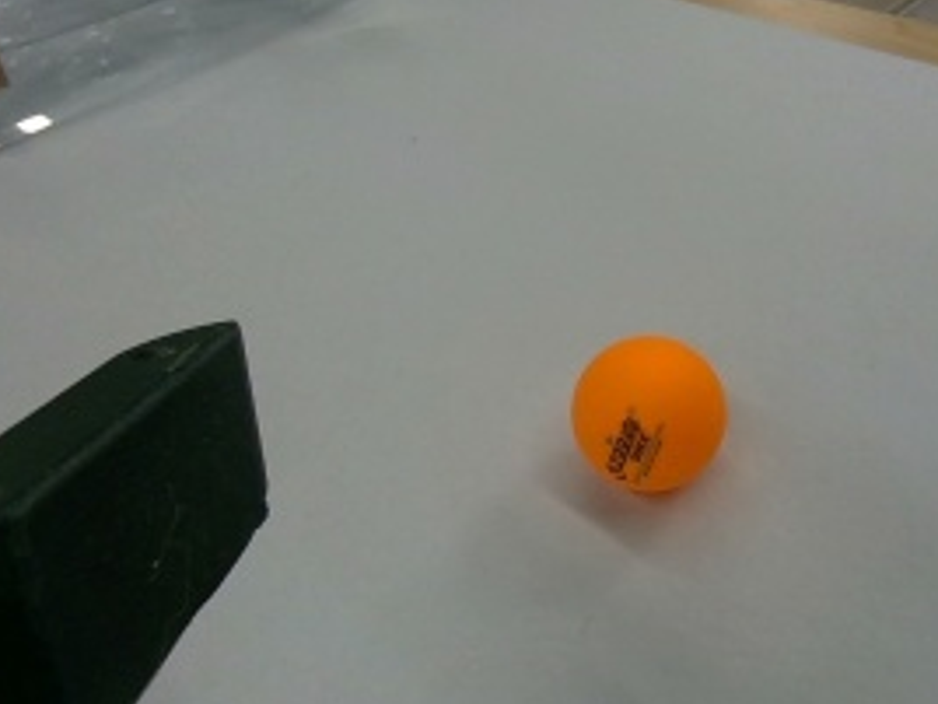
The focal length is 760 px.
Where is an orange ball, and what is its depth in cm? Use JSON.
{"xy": [649, 394], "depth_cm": 18.1}
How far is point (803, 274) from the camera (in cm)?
26.5
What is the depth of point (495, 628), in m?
0.179
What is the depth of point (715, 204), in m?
0.298
